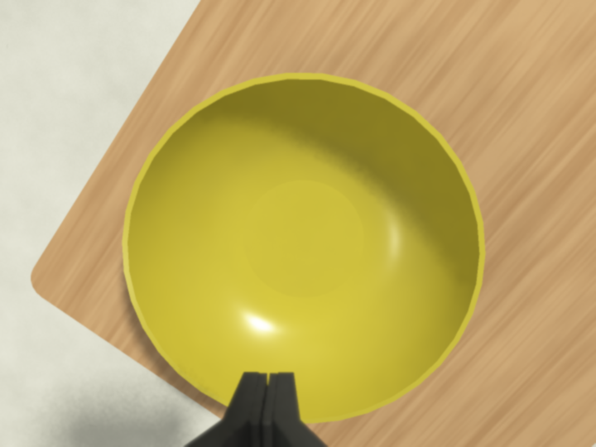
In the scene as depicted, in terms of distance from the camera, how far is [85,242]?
27.9 centimetres

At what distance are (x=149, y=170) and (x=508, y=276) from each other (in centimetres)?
23.5

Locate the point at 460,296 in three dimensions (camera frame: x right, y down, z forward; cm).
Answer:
(9.0, 4.1, 22.5)

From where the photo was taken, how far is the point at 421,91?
250 millimetres

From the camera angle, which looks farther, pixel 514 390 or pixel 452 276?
pixel 514 390

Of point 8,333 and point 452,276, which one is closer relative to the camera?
point 452,276

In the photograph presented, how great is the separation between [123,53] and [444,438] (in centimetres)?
34.4

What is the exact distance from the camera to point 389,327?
0.257 metres

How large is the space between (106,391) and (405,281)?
0.233 m

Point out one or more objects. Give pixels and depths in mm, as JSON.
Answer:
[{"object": "bowl", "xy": [305, 243], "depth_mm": 268}]

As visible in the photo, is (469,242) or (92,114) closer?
(469,242)

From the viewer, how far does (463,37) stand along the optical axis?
0.243m

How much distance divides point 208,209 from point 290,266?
0.218ft

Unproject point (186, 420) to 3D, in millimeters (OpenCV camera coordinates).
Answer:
(-83, 148, 303)

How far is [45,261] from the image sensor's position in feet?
0.930

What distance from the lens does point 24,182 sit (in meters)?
0.274

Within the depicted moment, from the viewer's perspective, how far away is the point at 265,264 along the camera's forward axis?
10.71 inches

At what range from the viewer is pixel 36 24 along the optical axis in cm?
25.4
